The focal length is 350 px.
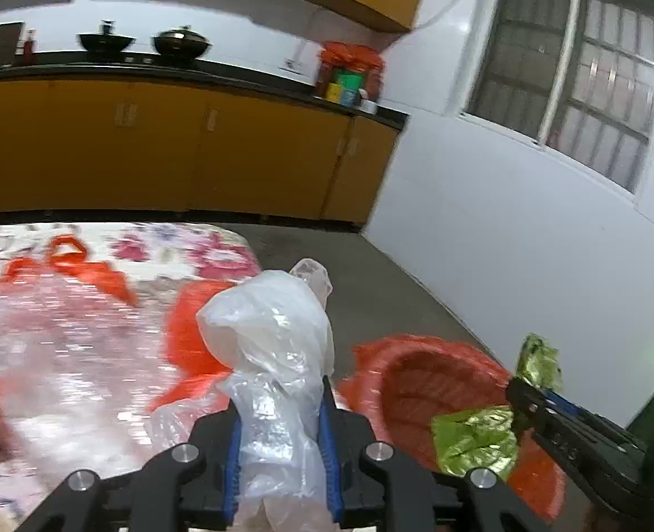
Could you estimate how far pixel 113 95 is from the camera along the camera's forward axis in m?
1.160

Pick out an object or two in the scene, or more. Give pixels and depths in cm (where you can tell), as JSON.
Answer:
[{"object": "red-lined trash bin", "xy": [402, 387], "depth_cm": 41.6}, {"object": "crumpled clear plastic bag", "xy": [270, 364]}, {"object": "green plastic bag", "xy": [476, 437]}]

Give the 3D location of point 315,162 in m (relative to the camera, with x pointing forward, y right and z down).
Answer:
(1.864, -0.055, -0.572)

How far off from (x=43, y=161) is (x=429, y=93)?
2.060 meters

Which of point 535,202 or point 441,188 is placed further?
point 441,188

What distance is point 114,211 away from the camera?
4.742 feet

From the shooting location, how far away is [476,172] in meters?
1.605

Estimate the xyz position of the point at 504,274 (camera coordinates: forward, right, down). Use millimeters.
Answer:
(1475, 839, 19)

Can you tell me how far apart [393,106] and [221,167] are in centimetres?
119.2

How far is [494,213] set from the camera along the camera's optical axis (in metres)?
1.524

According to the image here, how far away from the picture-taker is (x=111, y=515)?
49mm

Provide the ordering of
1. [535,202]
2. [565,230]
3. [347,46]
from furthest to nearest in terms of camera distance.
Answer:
[347,46] > [535,202] > [565,230]

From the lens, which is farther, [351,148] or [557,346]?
[351,148]

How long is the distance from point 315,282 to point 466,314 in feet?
5.512

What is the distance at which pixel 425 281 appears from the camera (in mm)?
1880

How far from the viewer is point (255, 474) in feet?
0.254

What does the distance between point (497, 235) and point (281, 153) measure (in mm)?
1152

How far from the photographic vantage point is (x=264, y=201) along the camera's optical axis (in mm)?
1841
